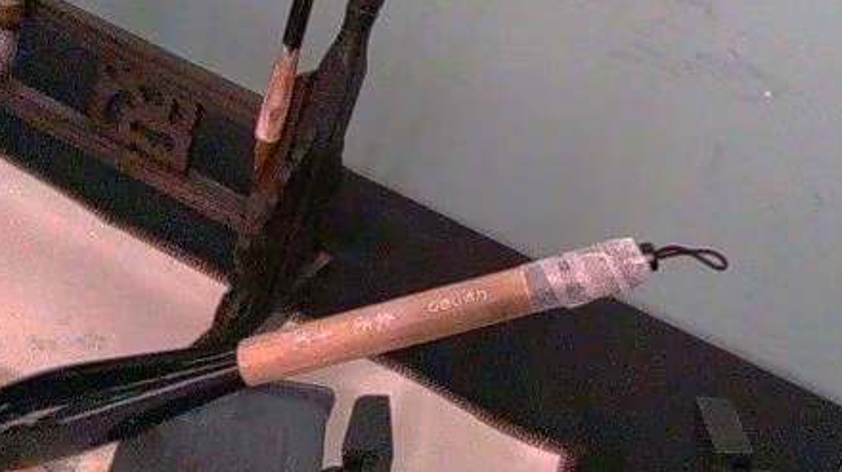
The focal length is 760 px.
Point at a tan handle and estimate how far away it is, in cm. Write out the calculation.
Position in the image: (596, 272)
Edges: (239, 368), (645, 259)
Apparent size = sqrt((645 - 239)^2 + (368 - 259)^2) = 420 px
Physical size: about 11.7 cm
Depth = focal length * physical size / apparent size = 760 * 11.7 / 420 = 21.2 cm
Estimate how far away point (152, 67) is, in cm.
30.0
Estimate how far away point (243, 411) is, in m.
0.24
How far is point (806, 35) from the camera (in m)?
0.40
